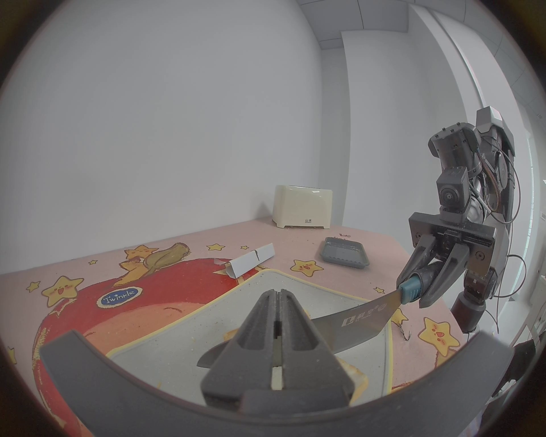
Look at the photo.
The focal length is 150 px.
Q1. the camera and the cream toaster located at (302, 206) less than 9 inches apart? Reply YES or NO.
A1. NO.

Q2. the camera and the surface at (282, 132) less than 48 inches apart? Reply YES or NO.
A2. YES.

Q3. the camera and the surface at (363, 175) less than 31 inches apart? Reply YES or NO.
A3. NO.

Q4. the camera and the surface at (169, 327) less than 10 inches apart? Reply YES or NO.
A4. YES.

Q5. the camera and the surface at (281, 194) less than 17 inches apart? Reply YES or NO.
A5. NO.

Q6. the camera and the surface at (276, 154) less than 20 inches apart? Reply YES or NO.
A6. NO.

